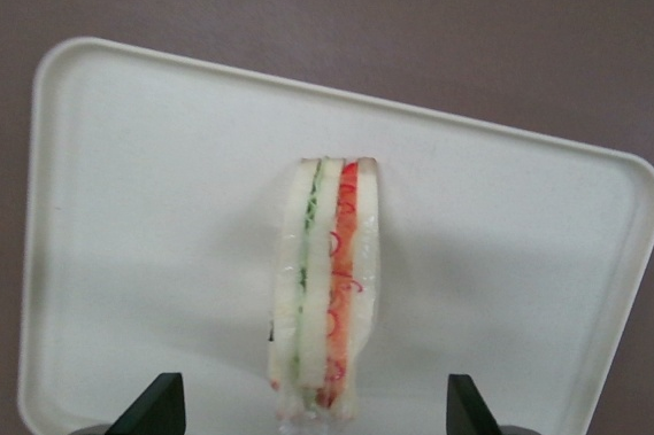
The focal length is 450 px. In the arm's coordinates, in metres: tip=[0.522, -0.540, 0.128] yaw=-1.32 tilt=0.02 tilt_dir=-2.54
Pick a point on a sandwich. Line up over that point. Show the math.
Sandwich: pixel (327, 302)
Spot straight below the gripper: (326, 317)
Error right in the picture ≈ 0.000 m
Error up in the picture ≈ 0.008 m
Picture right, in the arm's axes = (cos(yaw), sin(yaw)) = (cos(-1.32), sin(-1.32)) = (0.248, -0.969)
Picture up, in the arm's axes = (-sin(yaw), cos(yaw)) = (0.969, 0.248)
Move = error right × picture right + error up × picture up = 0.000 × (0.248, -0.969) + 0.008 × (0.969, 0.248) = (0.008, 0.002) m
Target = tip + move = (0.522, -0.540) + (0.008, 0.002) = (0.530, -0.538) m
Length of the move = √(0.008² + 0.002²) = 0.008 m
Lined up before moving (within 0.02 m)? 0.008 < 0.02, so yes
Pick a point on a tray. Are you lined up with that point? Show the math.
Tray: pixel (121, 185)
Spot straight below the gripper: (326, 317)
Error right in the picture ≈ -0.129 m
Error up in the picture ≈ 0.064 m
Picture right, in the arm's axes = (cos(yaw), sin(yaw)) = (cos(-1.32), sin(-1.32)) = (0.248, -0.969)
Picture up, in the arm's axes = (-sin(yaw), cos(yaw)) = (0.969, 0.248)
Move = error right × picture right + error up × picture up = -0.129 × (0.248, -0.969) + 0.064 × (0.969, 0.248) = (0.030, 0.141) m
Target = tip + move = (0.522, -0.540) + (0.030, 0.141) = (0.552, -0.399) m
Length of the move = √(0.030² + 0.141²) = 0.144 m
Lined up (within 0.02 m)? 0.144 ≥ 0.02, so no
